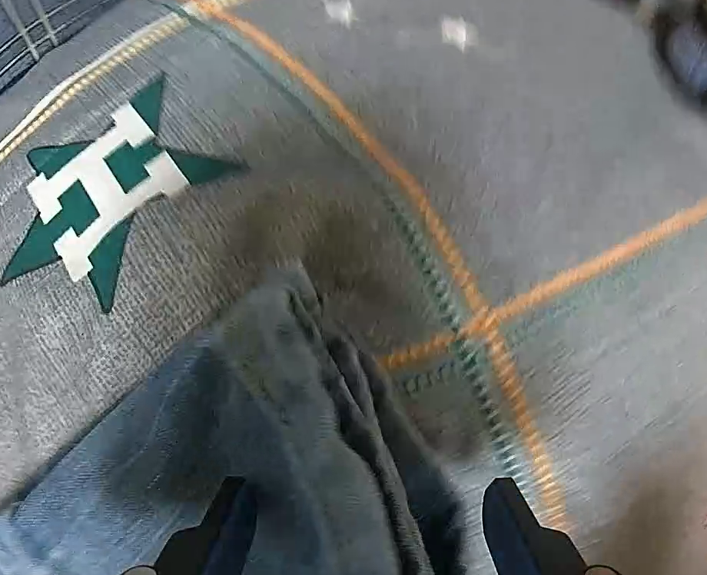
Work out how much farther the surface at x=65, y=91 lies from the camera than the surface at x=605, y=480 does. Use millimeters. approximately 26 millimetres
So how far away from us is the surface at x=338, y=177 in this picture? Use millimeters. approximately 161 millimetres
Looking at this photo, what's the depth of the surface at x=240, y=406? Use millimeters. approximately 130 millimetres
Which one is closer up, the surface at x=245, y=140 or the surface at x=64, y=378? the surface at x=64, y=378
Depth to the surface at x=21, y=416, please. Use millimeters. approximately 135 millimetres
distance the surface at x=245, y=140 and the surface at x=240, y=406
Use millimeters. approximately 94 millimetres
